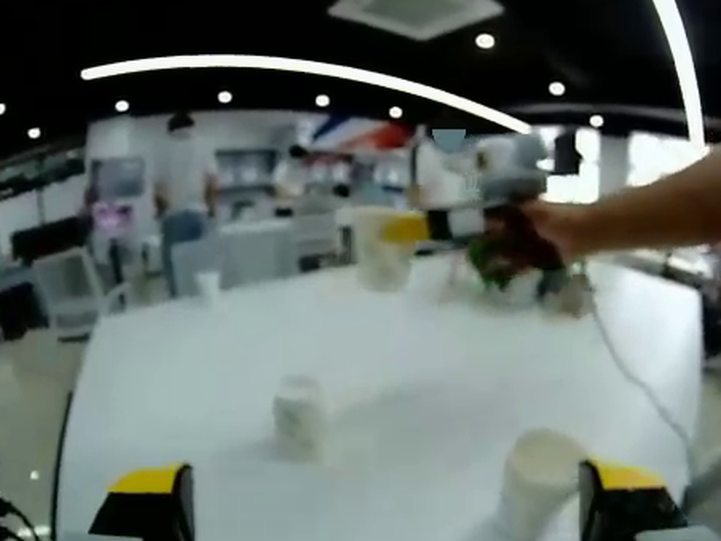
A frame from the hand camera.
how much farther the point at <240, 193> is than the point at <283, 63> (cm)	166.7
how much farther the point at <246, 288> is than the point at <211, 415> (cm)	67.1
how much farther the point at <557, 412> is than the point at <549, 463> (cm)	20.9
